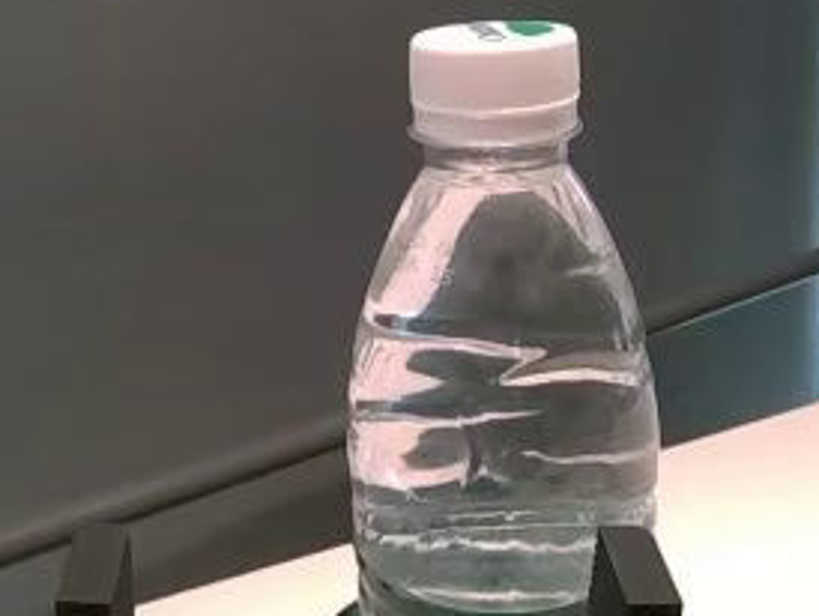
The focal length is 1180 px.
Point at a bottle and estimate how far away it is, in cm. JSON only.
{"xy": [500, 363], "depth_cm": 21.7}
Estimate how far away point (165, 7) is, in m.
0.884
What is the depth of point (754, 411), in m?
1.364
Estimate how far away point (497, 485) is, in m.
0.221
